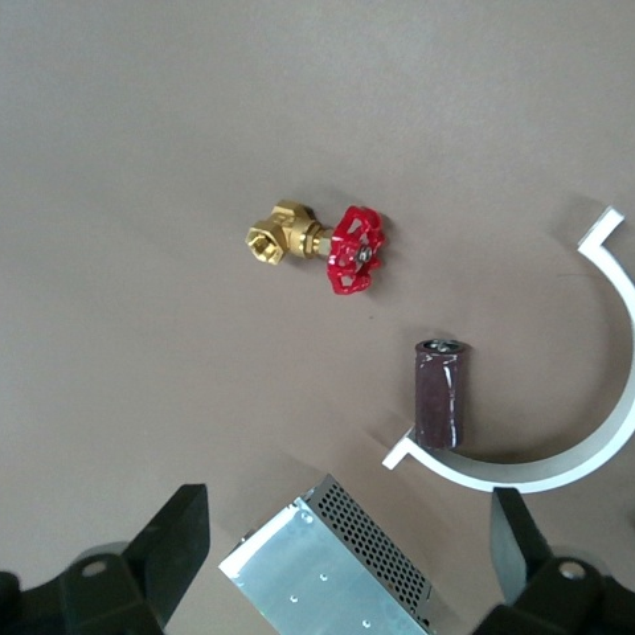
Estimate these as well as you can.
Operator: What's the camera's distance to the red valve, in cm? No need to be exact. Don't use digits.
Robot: twenty-eight centimetres
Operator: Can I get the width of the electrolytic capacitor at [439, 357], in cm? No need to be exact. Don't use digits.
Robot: three centimetres
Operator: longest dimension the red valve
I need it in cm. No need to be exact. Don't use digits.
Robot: five centimetres
